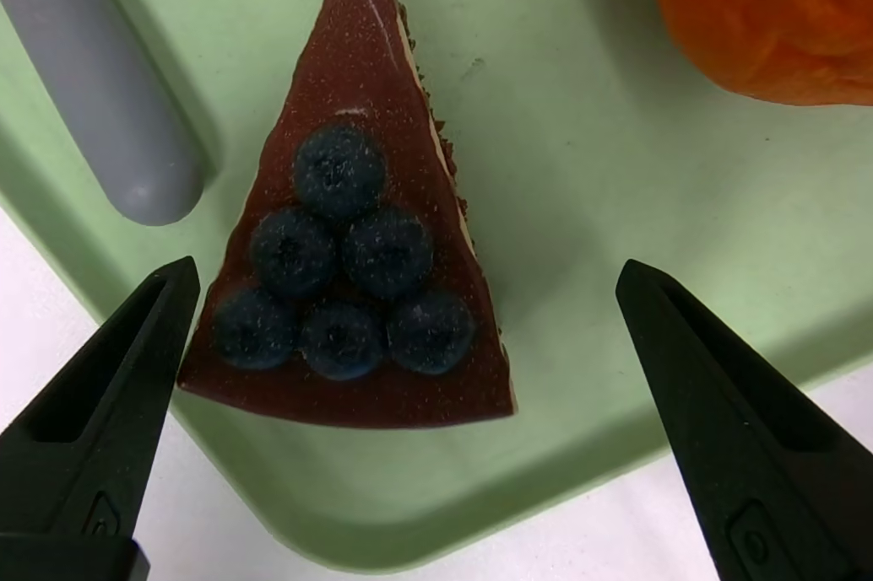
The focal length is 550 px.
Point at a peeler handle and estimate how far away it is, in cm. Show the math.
Position in the image: (109, 105)
Opposite edges: (63, 121), (158, 68)
Span in pixels = sqrt((158 - 63)**2 + (121 - 68)**2) = 109 px
Physical span ~ 2.5 cm
Distance = focal length * physical span / span in pixels = 550 * 2.5 / 109 = 12.6 cm
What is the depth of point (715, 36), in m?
0.10
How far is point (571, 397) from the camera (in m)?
0.15
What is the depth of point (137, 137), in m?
0.12
